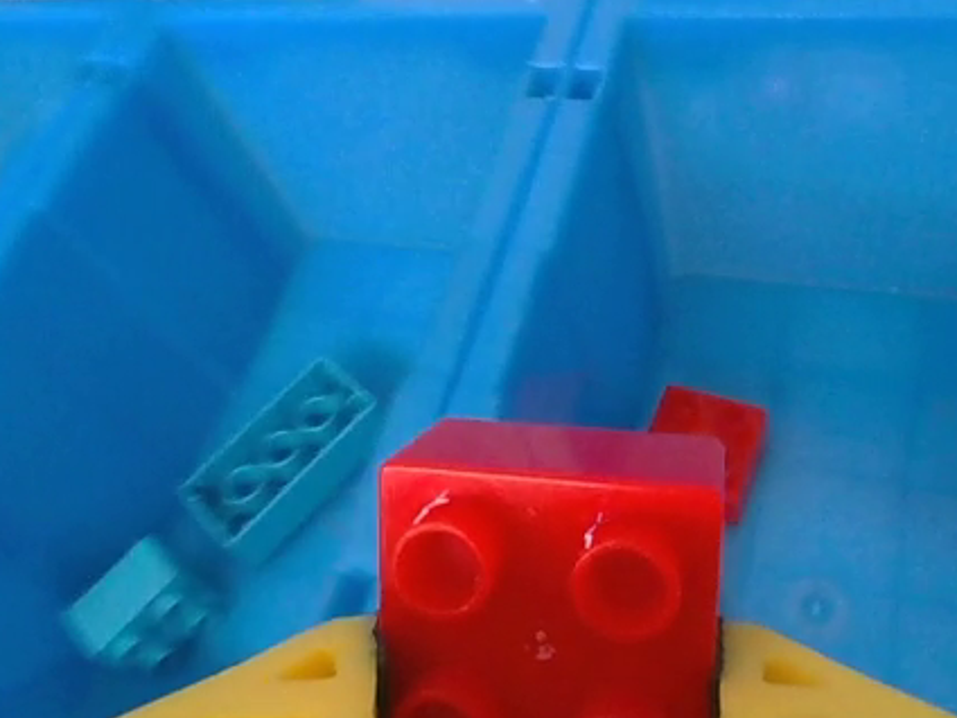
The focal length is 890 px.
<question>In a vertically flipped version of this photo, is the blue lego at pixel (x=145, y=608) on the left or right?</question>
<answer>left</answer>
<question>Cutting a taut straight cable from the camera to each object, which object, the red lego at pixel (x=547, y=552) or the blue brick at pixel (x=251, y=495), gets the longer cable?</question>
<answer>the blue brick</answer>
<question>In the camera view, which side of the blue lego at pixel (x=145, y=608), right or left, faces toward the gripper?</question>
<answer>right</answer>
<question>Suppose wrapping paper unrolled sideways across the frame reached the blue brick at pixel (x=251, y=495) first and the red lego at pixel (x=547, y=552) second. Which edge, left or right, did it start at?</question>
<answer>left</answer>
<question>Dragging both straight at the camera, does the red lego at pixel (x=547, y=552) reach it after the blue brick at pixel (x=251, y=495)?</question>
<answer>no</answer>
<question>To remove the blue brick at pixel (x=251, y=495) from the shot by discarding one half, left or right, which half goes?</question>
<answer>left</answer>
